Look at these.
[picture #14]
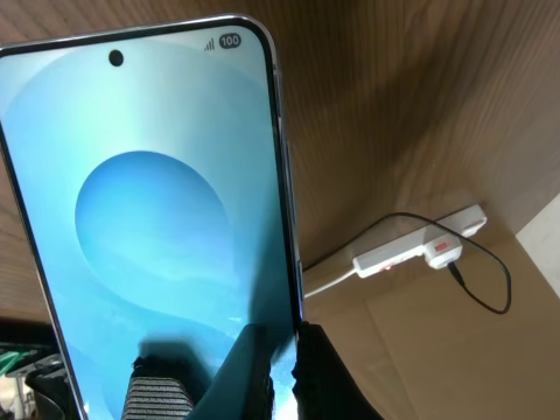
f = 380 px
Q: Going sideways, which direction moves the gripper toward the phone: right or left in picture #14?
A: left
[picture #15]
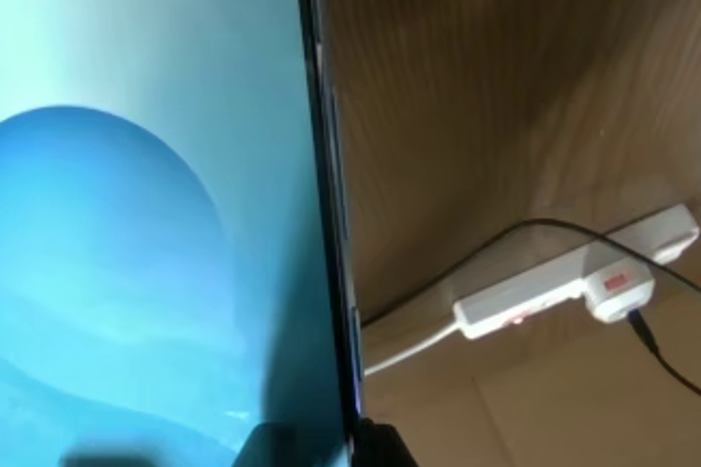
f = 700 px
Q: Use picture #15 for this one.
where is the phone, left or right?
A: left
